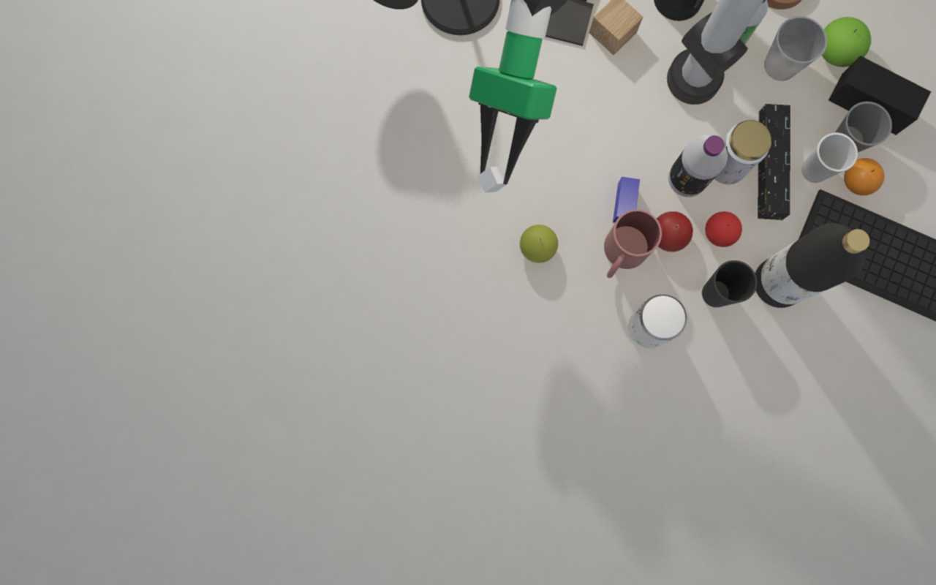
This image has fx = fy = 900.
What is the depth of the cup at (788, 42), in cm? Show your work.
Physical span ≈ 8.4 cm
Edges: (778, 29), (806, 66)
Span in pixels = √((806 − 778)² + (66 − 29)²) = 46 px
Depth = focal length × physical span ÷ span in pixels = 900 × 8.4 ÷ 46 = 164.3 cm
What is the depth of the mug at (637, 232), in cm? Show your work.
Physical span ≈ 10.1 cm
Edges: (611, 261), (653, 215)
Span in pixels = √((653 − 611)² + (261 − 215)²) = 62 px
Depth = focal length × physical span ÷ span in pixels = 900 × 10.1 ÷ 62 = 146.6 cm
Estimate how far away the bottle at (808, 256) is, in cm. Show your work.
Physical span ≈ 8.4 cm
Edges: (799, 238), (825, 290)
Span in pixels = √((825 − 799)² + (290 − 238)²) = 58 px
Depth = focal length × physical span ÷ span in pixels = 900 × 8.4 ÷ 58 = 130.3 cm
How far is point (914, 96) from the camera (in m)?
1.496
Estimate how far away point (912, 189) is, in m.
1.548
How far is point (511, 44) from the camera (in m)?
1.206
